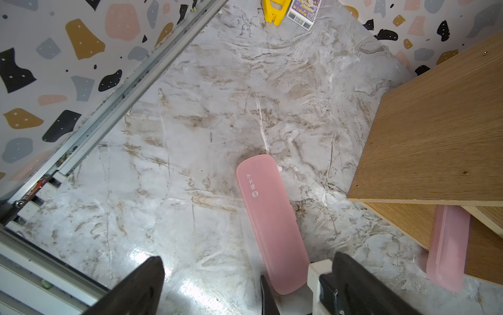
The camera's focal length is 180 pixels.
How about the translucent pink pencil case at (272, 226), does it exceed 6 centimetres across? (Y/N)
Y
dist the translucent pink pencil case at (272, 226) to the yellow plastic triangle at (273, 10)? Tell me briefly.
It comes to 39.7 centimetres.
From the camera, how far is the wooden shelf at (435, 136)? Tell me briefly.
Estimated at 26.1 centimetres.
